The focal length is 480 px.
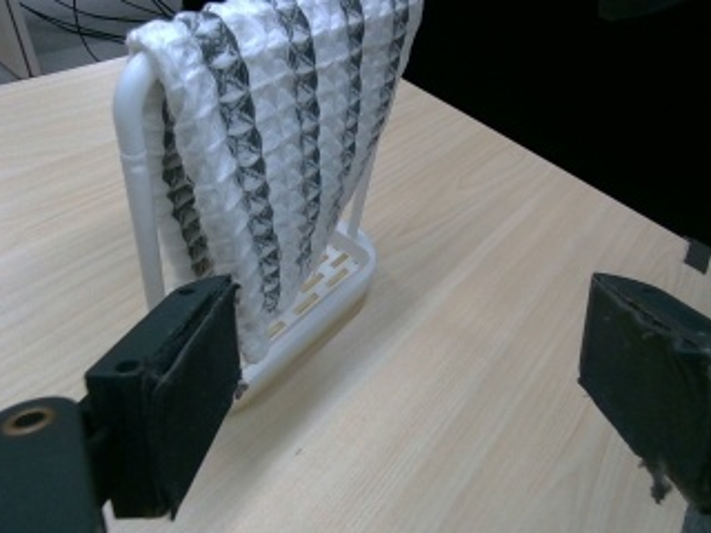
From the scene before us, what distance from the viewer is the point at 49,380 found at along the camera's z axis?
257mm

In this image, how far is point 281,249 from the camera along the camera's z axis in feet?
0.637

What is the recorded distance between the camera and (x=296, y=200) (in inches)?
7.60

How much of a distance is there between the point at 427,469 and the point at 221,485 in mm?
108

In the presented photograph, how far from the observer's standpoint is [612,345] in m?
0.074

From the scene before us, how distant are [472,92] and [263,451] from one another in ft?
3.250

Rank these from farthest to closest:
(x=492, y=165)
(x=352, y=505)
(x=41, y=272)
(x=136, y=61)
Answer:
(x=492, y=165), (x=41, y=272), (x=352, y=505), (x=136, y=61)

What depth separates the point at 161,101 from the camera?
14.3 centimetres

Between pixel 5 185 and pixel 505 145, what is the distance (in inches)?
17.58

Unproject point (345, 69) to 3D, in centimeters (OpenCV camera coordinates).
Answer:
(-0.4, -7.6, 18.6)

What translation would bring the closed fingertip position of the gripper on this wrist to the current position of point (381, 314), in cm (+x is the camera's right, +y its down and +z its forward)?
(0.3, 2.6, 21.5)

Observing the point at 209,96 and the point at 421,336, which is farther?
the point at 421,336

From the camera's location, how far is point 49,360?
264 millimetres

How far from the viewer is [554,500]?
10.27 inches

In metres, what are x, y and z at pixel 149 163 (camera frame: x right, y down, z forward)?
(-0.067, -0.034, 0.159)

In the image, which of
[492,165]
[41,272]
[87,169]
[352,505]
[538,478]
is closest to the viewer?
[352,505]

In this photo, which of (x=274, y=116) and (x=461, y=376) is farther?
(x=461, y=376)

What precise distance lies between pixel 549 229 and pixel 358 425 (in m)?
0.262

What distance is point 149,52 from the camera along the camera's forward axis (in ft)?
0.417

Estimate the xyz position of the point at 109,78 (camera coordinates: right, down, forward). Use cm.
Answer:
(-23.1, -17.7, 45.7)

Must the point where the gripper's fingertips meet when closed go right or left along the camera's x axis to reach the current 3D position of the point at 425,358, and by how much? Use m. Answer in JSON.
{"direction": "right", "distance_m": 0.031}

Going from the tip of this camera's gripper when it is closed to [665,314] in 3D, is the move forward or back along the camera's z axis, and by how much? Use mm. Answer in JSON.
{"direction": "back", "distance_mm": 46}

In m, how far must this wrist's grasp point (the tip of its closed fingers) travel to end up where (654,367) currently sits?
0.055

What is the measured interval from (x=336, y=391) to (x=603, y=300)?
221 mm

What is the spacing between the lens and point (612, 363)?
0.074 metres

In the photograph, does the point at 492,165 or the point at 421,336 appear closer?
the point at 421,336

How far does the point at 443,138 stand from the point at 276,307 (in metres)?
0.345
